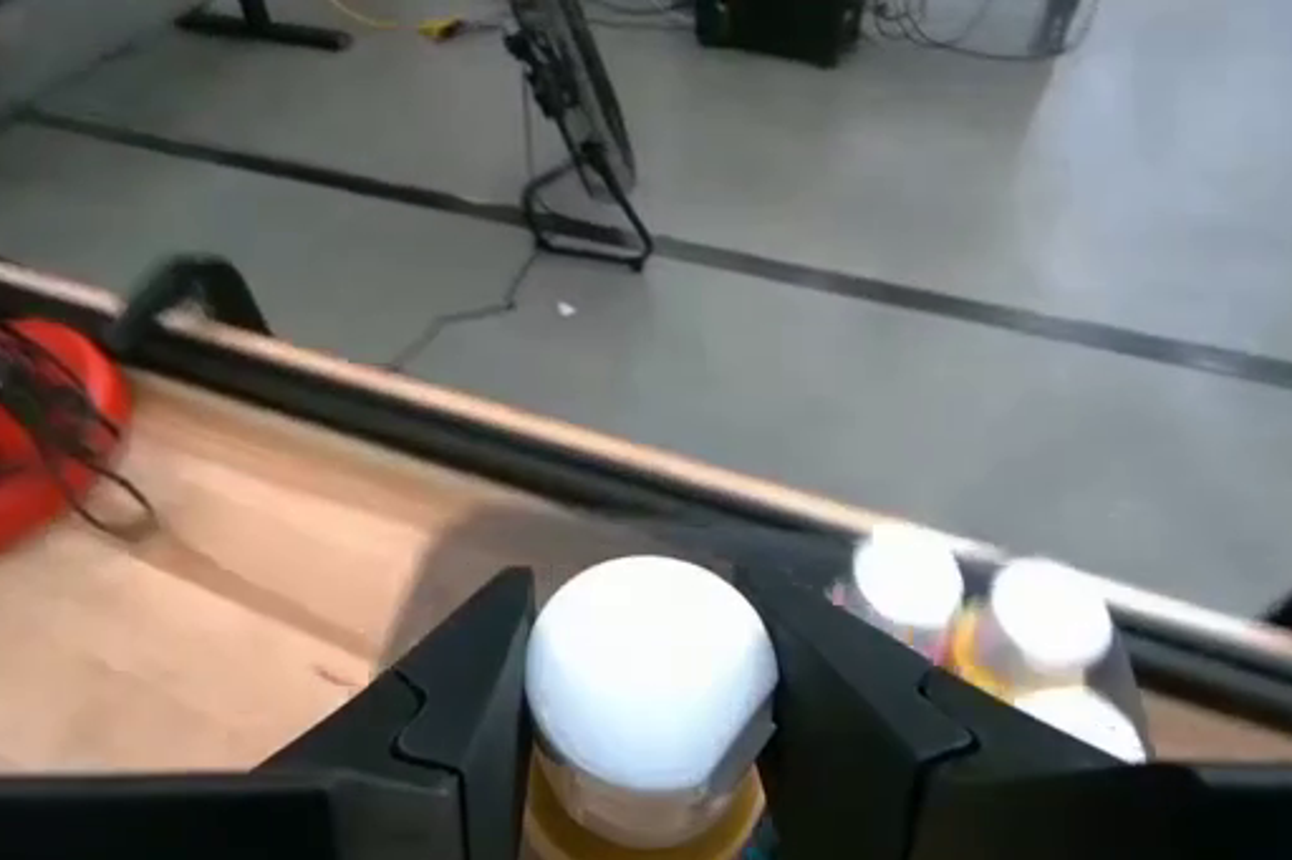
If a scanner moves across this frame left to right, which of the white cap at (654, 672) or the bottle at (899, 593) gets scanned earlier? the white cap
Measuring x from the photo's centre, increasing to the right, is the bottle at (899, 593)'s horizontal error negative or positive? positive
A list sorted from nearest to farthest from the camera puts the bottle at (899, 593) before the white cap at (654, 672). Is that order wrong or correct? wrong
